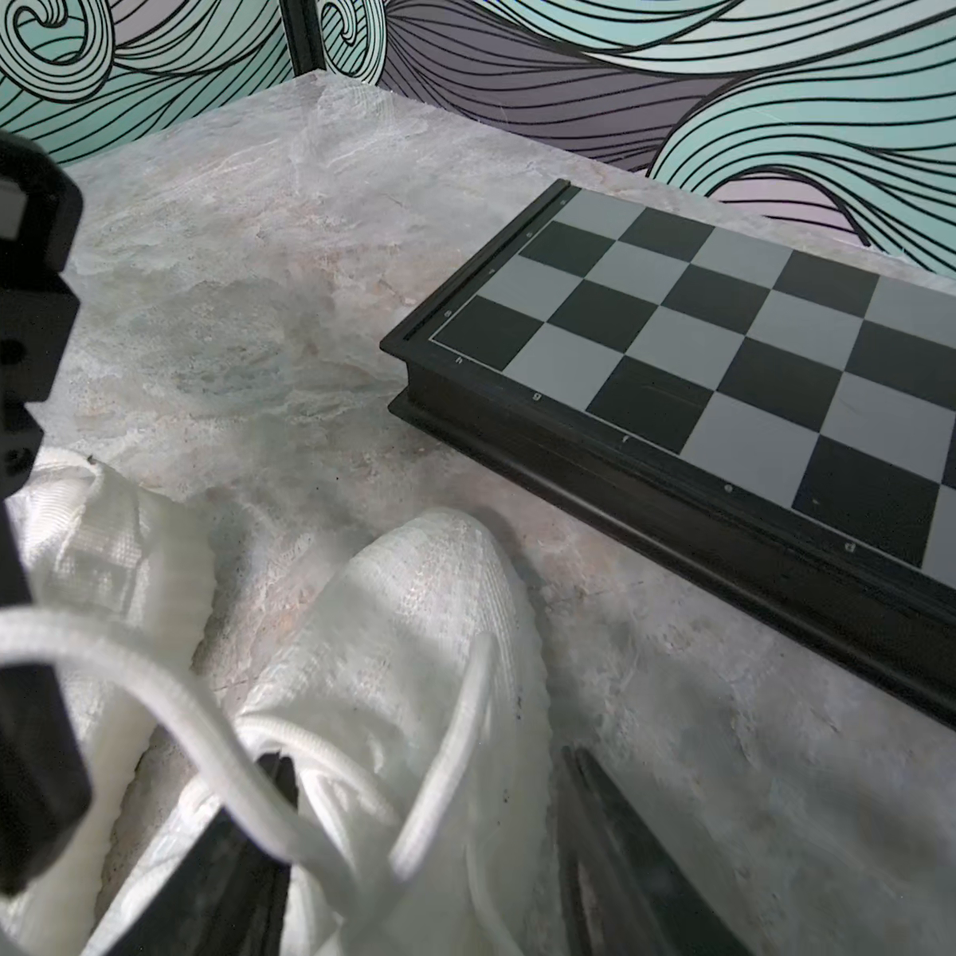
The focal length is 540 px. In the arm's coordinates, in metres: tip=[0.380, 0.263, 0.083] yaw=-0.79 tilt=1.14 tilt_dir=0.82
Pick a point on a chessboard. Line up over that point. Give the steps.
Chessboard: at (838, 436)
Going straight down, the gripper lands at: (430, 815)
Gap right in the image ≈ 0.142 m
Gap up in the image ≈ 0.106 m
Image right, in the arm's axes = (cos(yaw), sin(yaw)) = (cos(-0.79), sin(-0.79)) = (0.704, -0.710)
Image up, in the arm's axes = (-sin(yaw), cos(yaw)) = (0.710, 0.704)
Move = gap right × image right + gap up × image up = 0.142 × (0.704, -0.710) + 0.106 × (0.710, 0.704) = (0.175, -0.026) m
New position = tip + move = (0.380, 0.263) + (0.175, -0.026) = (0.555, 0.237) m
Length of the move = √(0.175² + (-0.026)²) = 0.177 m
Already lined up (within 0.02 m)? 0.177 ≥ 0.02, so no
